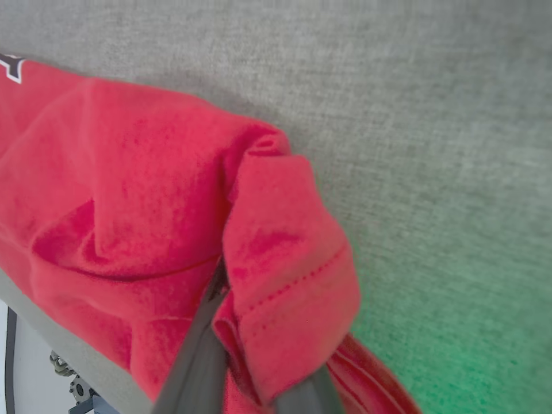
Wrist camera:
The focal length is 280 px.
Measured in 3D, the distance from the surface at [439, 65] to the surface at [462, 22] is 1.1 cm.
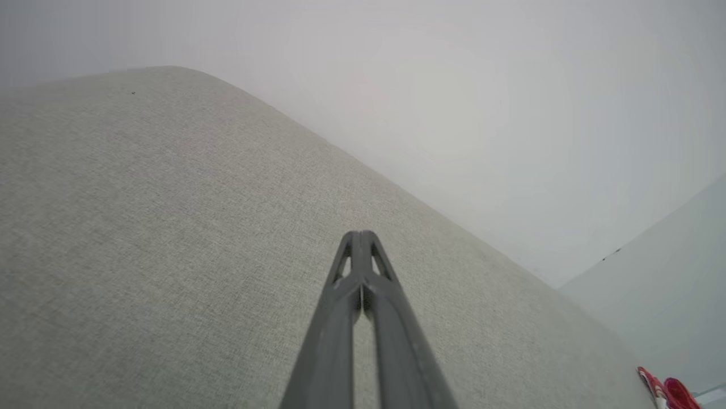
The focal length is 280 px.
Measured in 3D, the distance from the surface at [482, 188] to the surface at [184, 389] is 66.5 cm.
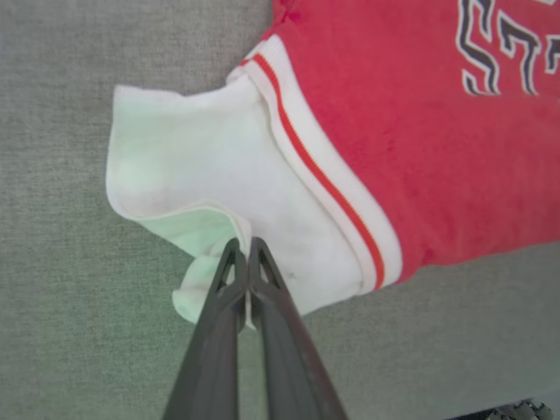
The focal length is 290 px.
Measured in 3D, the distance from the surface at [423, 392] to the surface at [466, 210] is 10.5 cm.
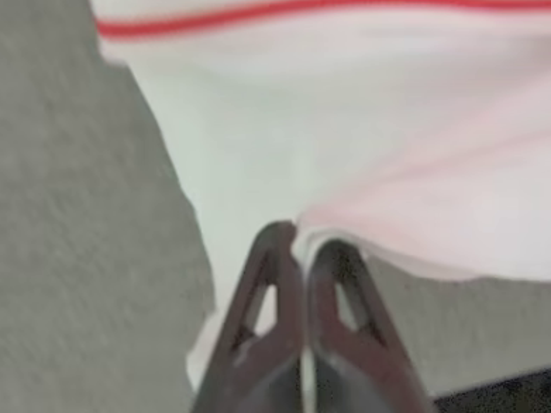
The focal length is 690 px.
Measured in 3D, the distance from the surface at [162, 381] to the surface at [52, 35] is 8.7 cm.
